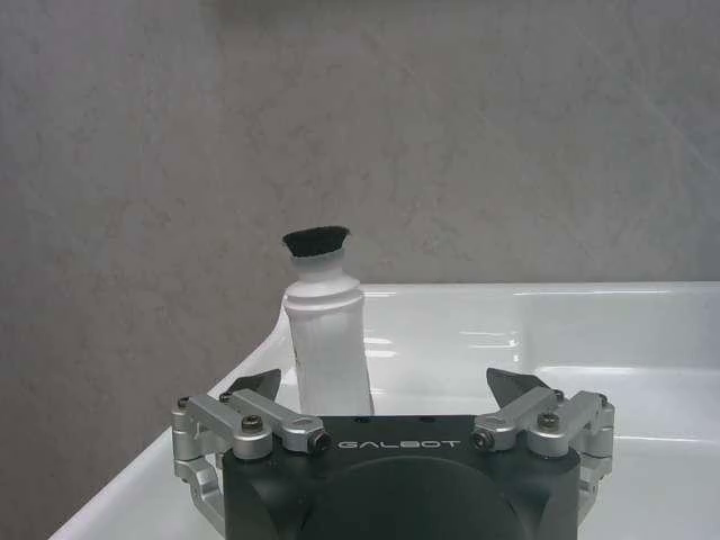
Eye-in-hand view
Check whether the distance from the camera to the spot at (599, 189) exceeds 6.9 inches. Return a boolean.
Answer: true
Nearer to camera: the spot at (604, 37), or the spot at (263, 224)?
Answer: the spot at (604, 37)
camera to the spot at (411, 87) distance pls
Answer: 15.1 inches
